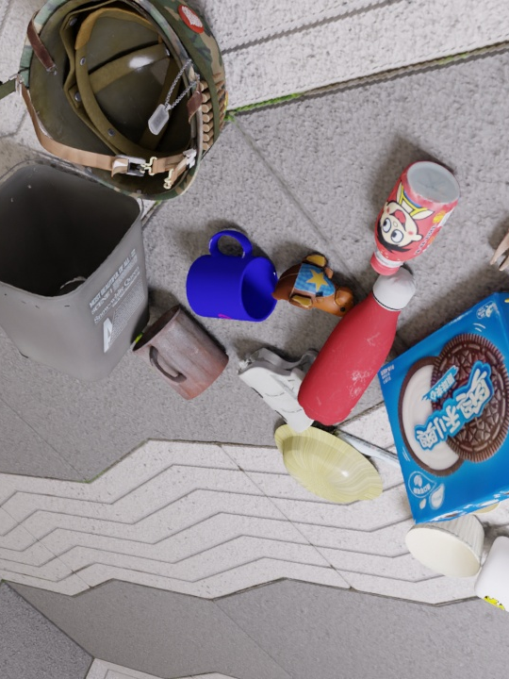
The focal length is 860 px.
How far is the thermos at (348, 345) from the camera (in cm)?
103.0
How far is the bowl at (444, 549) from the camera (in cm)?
126.0
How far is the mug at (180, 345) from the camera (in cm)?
120.0
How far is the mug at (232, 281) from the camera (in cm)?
106.4
